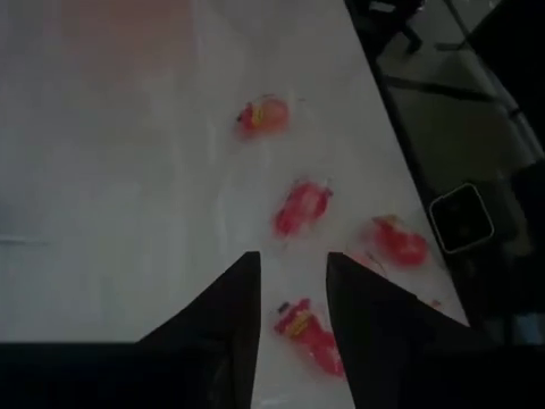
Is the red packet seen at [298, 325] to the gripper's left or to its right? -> right
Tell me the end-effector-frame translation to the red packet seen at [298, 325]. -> 1.0 cm right, 8.7 cm down, 8.7 cm forward
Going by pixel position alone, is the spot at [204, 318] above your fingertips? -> no
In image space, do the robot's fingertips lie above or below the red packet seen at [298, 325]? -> above
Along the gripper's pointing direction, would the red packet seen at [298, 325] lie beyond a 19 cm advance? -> no
